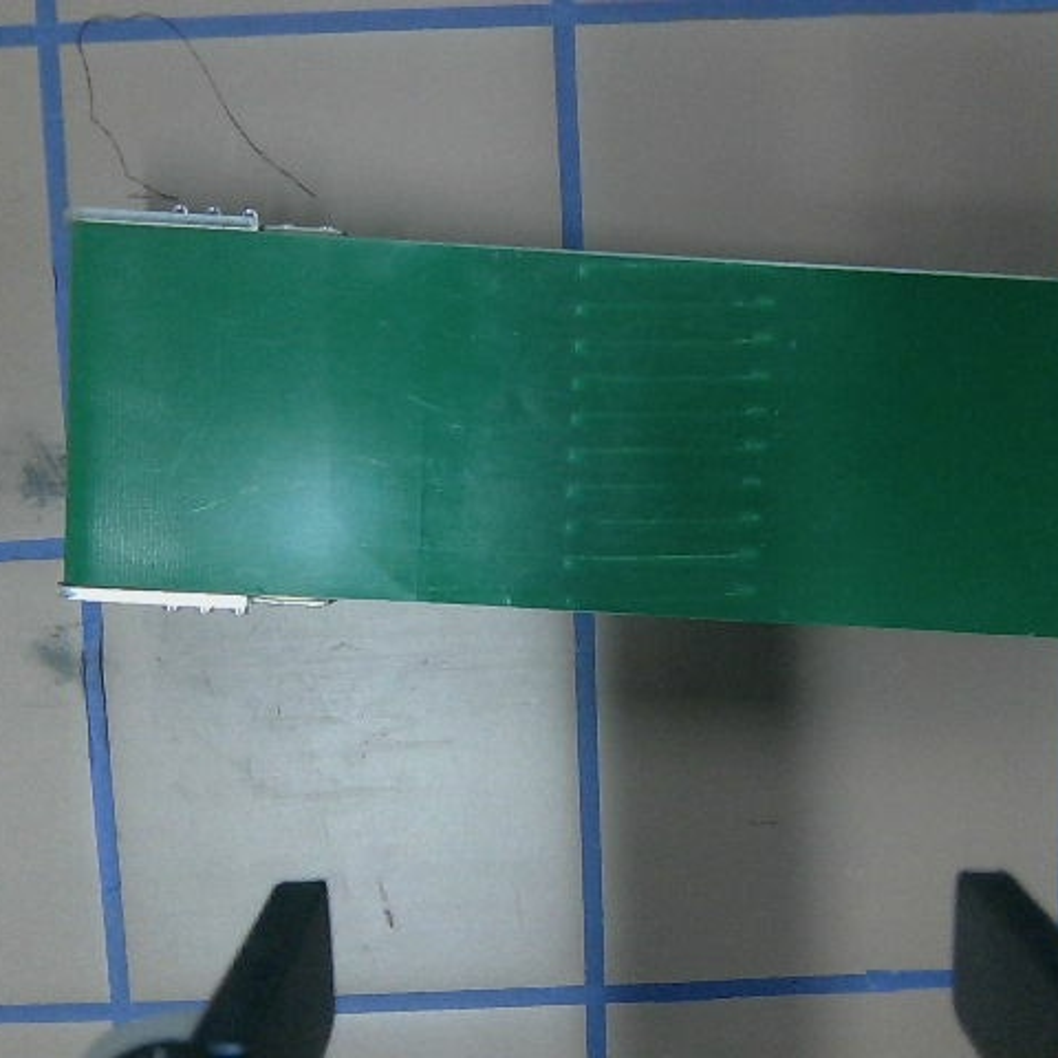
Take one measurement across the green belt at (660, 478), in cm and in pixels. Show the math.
Real size ≈ 14.8 cm
Edge pixels: (654, 614), (671, 259)
Apparent size = √((671 − 654)² + (614 − 259)²) = 355 px
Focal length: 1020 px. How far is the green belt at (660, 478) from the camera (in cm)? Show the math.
Distance = focal length × real size / apparent size = 1020 × 14.8 / 355 = 42.5 cm
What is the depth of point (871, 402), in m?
0.426
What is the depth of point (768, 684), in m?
0.509
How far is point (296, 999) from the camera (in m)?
0.127
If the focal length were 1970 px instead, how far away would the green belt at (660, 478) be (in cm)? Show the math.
Distance = focal length × real size / apparent size = 1970 × 14.8 / 355 = 82.1 cm
